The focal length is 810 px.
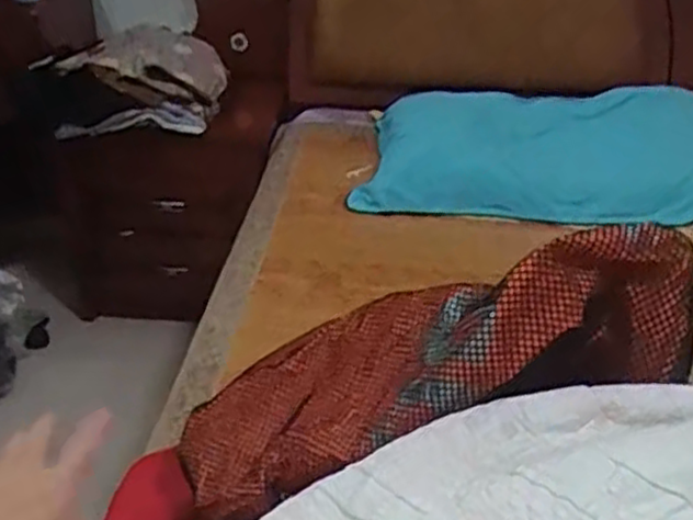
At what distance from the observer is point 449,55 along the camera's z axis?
5.778 feet

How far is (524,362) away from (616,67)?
1.323 metres

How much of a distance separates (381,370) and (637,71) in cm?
127.5

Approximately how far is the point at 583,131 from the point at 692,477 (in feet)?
3.750

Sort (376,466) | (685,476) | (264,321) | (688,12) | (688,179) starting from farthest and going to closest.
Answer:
(688,12), (688,179), (264,321), (376,466), (685,476)

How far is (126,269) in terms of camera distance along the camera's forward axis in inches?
69.70

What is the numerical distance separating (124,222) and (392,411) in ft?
4.043

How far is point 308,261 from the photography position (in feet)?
4.181

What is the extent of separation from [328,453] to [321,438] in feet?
0.060

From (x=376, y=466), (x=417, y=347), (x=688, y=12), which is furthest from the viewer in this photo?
(x=688, y=12)

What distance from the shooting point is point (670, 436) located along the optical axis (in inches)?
21.00

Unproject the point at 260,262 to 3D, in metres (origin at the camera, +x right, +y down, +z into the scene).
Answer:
(-0.133, 0.004, 1.256)

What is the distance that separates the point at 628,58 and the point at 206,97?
898 millimetres

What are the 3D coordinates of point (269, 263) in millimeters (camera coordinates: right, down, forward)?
(-120, 6, 1256)

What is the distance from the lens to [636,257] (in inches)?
24.55

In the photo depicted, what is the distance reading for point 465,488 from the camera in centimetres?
53.2

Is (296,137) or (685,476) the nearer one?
(685,476)

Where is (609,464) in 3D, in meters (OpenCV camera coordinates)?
(0.166, 0.129, 0.511)

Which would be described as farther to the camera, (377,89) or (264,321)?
(377,89)

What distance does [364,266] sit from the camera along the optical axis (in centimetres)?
128.6

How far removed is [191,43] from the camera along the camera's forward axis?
1.719m

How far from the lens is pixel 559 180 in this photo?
144.5cm

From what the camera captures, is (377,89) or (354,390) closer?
(354,390)
